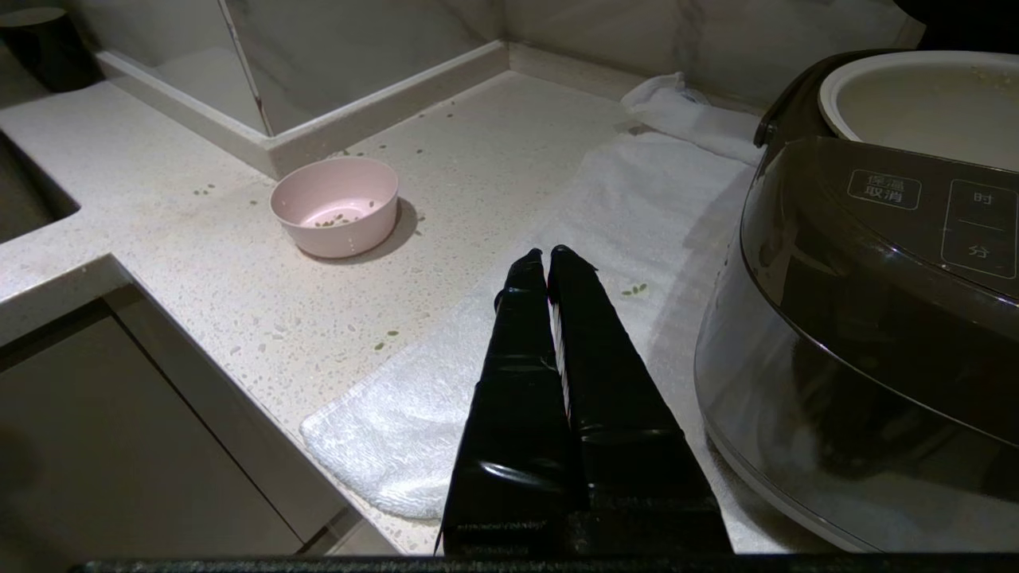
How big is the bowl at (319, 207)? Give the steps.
Actual span ≈ 11.9 cm
Endpoints: (271, 207), (396, 207)
Apparent span = 396 - 271 = 125 px
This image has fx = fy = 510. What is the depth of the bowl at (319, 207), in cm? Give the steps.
Distance from the camera = focal length · actual span / apparent span = 510 · 11.9 / 125 = 48.6 cm
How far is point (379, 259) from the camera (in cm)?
47.8
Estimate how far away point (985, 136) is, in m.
0.356
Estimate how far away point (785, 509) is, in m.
0.248
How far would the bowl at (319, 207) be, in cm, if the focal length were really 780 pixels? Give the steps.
Distance from the camera = focal length · actual span / apparent span = 780 · 11.9 / 125 = 74.3 cm
